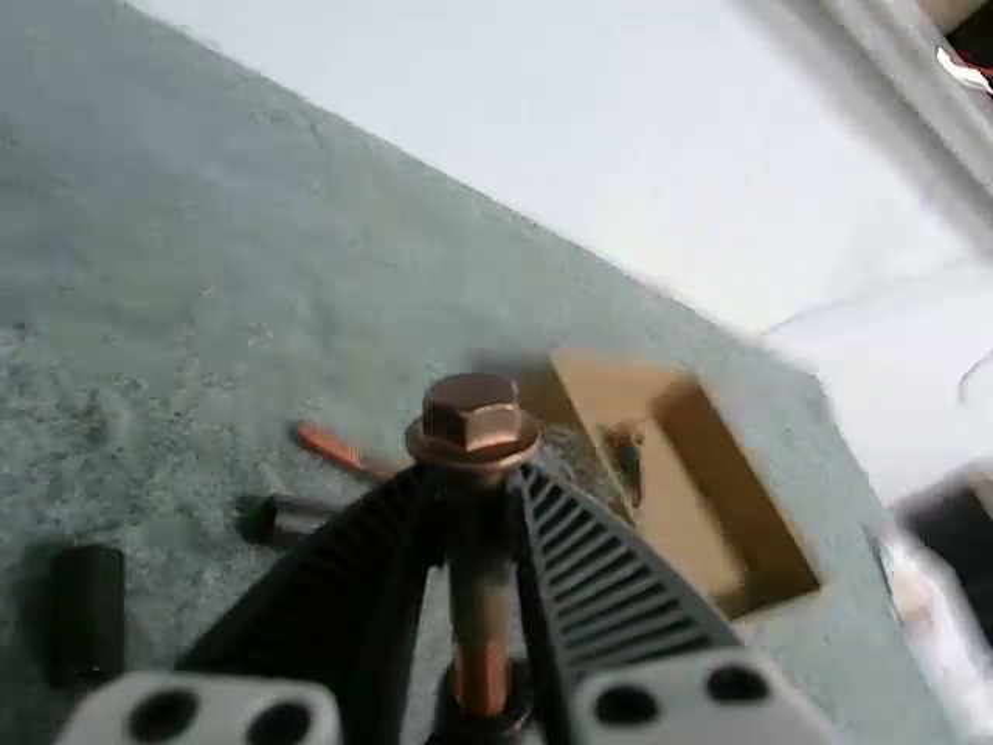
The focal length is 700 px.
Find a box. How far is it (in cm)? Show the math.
Pixel: (708, 516)
Edges: (572, 350), (794, 596)
Apparent span = √((794 − 572)² + (596 − 350)²) = 331 px
Physical span ≈ 19.7 cm
Distance from the camera = focal length × physical span / apparent span = 700 × 19.7 / 331 = 41.7 cm
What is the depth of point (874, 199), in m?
0.620
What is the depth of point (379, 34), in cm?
42.2
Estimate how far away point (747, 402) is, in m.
0.578
